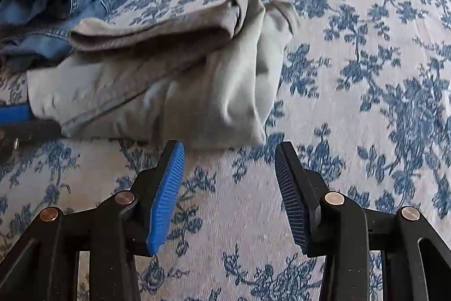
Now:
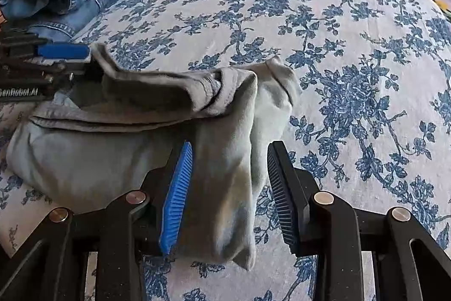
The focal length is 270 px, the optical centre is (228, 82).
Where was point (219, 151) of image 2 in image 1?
hidden
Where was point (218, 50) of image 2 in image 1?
hidden
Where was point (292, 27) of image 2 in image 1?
[339, 31]
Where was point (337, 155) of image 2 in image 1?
[413, 192]
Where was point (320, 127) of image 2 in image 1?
[392, 159]
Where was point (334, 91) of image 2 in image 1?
[401, 112]
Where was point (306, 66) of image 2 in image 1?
[365, 80]
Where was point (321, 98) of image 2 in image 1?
[388, 121]
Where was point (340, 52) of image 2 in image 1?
[397, 61]
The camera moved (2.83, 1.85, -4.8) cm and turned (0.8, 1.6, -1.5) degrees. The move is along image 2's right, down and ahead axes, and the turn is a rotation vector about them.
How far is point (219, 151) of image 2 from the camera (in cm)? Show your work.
Same point in image 1: hidden, so can't triangulate
Estimated depth ≈ 14.1 cm
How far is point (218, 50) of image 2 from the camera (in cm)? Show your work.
Same point in image 1: hidden, so can't triangulate
Estimated depth ≈ 27.7 cm
